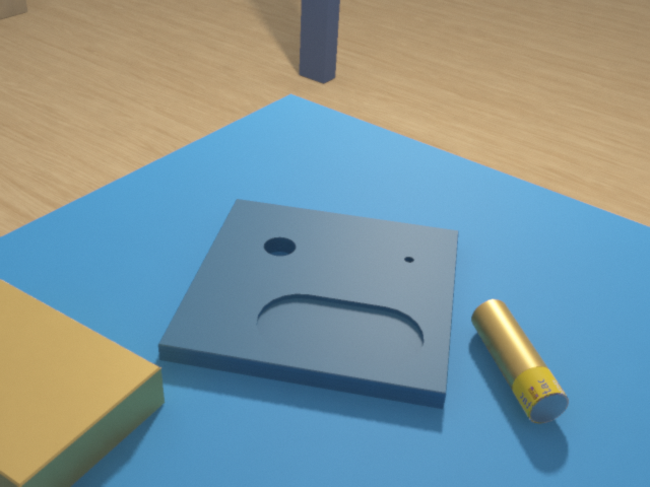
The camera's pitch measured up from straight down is 54°.
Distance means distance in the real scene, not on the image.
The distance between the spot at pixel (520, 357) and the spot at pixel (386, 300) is 0.081 meters.
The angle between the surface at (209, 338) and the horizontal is 0°.
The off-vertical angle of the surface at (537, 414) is 0°.
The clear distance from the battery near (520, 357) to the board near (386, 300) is 0.010 meters.
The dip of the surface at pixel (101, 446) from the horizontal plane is 90°.
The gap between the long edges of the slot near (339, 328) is 0.047 meters.
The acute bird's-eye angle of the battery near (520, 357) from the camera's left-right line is 76°.
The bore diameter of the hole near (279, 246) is 0.020 meters.
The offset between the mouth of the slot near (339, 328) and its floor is 0.003 meters.
